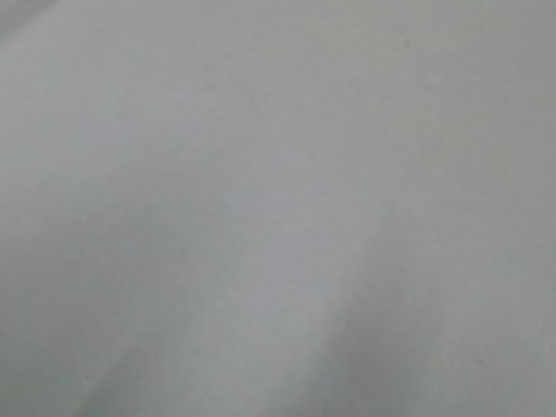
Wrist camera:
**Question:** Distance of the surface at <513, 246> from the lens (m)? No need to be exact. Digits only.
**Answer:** 0.18

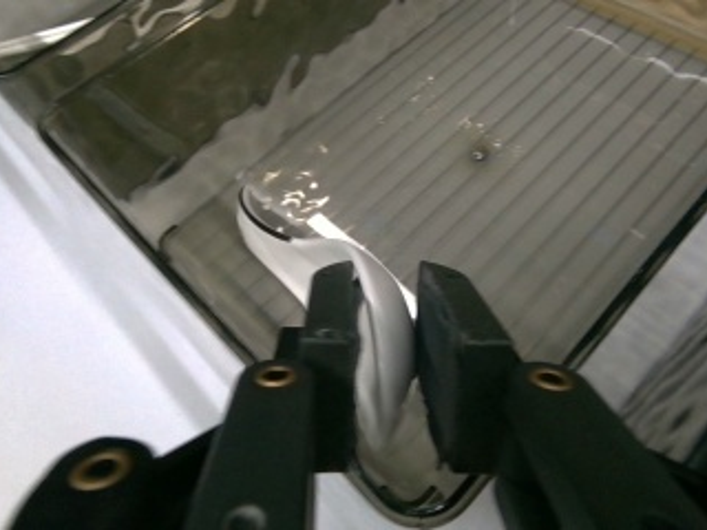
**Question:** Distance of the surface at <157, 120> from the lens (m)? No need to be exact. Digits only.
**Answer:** 0.20

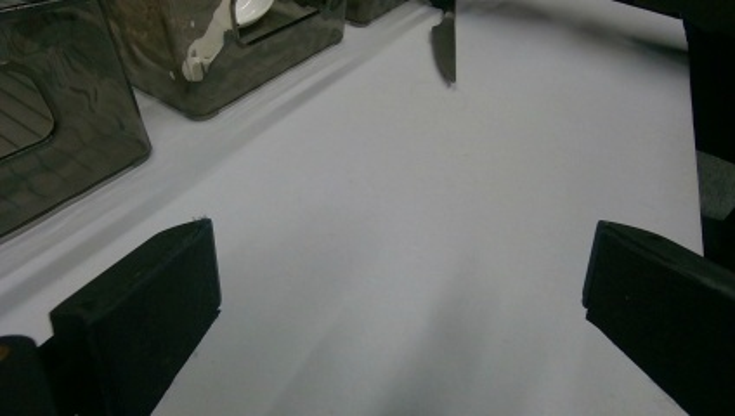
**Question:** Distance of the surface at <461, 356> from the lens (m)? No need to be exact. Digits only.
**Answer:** 0.15

